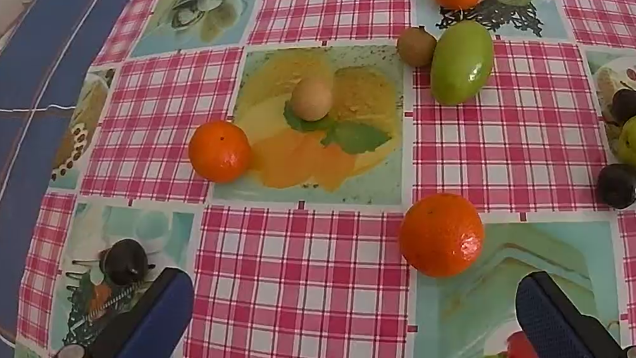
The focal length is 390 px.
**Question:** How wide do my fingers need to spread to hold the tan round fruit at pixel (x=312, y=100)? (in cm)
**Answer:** Probably around 2.6 cm.

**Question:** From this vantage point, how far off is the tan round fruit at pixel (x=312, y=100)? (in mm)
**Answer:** It's about 226 mm away.

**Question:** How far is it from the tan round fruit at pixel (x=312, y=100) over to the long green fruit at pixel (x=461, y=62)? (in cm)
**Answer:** 8.9 cm

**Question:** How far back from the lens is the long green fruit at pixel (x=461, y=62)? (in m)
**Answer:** Approximately 0.208 m.

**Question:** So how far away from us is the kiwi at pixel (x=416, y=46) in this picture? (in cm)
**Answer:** 23.1 cm or so.

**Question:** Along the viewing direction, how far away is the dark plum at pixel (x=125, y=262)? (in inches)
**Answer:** About 7.7 in from the camera.

